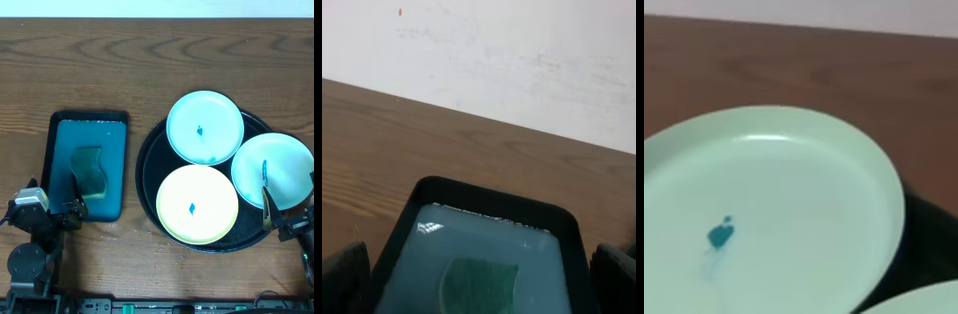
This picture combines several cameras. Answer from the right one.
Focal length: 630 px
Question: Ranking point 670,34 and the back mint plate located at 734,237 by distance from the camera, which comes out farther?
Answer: Comparing the back mint plate located at 734,237 and point 670,34, the more distant object is point 670,34.

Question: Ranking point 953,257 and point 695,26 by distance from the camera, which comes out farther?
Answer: Comparing point 695,26 and point 953,257, the more distant object is point 695,26.

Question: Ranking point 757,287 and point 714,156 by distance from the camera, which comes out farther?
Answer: Comparing point 714,156 and point 757,287, the more distant object is point 714,156.

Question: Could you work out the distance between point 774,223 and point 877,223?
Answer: The real-world distance between point 774,223 and point 877,223 is approximately 0.060 metres.

